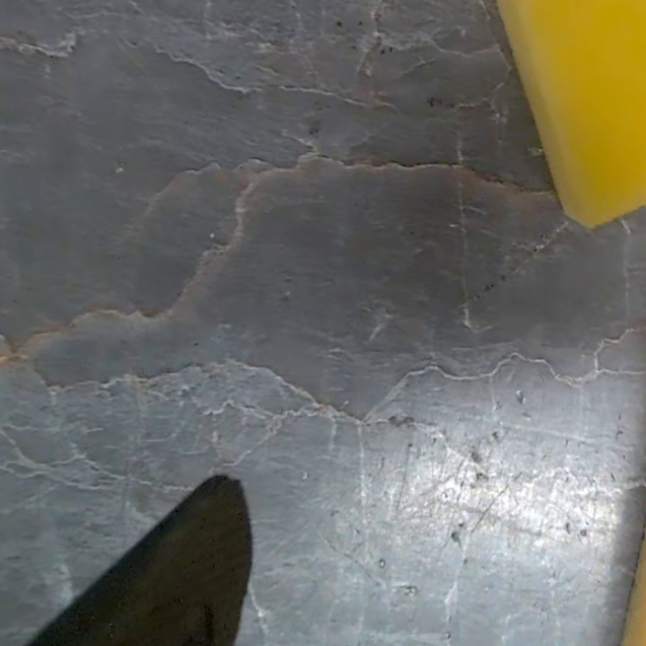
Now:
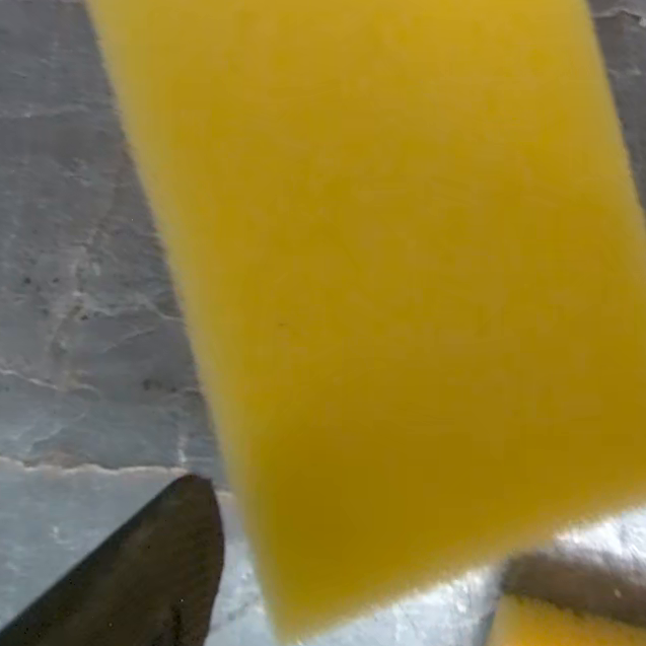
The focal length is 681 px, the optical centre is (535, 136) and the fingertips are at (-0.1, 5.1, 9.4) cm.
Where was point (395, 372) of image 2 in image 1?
out of view
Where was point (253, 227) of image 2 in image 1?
out of view
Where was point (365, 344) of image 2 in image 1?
[636, 10]
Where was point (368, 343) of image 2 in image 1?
[638, 9]
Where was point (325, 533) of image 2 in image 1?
[614, 147]
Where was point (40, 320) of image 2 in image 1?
[350, 54]
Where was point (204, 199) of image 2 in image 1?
out of view
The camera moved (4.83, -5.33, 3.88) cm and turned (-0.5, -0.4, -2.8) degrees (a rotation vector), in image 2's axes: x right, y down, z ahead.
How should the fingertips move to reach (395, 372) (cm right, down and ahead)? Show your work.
Match in image 1: out of view, so can't triangulate
Depth by eye ~ 10.1 cm
Right of the camera ~ -2.1 cm
Down from the camera ~ 3.3 cm
From the fingertips = (right, down, depth) - fingertips = (-2.1, 3.3, 10.1) - (-0.1, 5.1, 9.4) = (-2.0, -1.8, 0.7) cm
Would closing now pinch that exact spot? maybe
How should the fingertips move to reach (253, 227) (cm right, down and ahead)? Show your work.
Match in image 1: out of view, so can't triangulate
Depth by eye ~ 9.9 cm
Right of the camera = (x - centre x) * depth / focal length = (253 - 535) * 9.9 / 681 = -4.1 cm
Down from the camera = (y - centre y) * depth / focal length = (227 - 136) * 9.9 / 681 = 1.3 cm
From the fingertips = (right, down, depth) - fingertips = (-4.1, 1.3, 9.9) - (-0.1, 5.1, 9.4) = (-4.0, -3.8, 0.5) cm
Would closing now pinch that exact spot? no
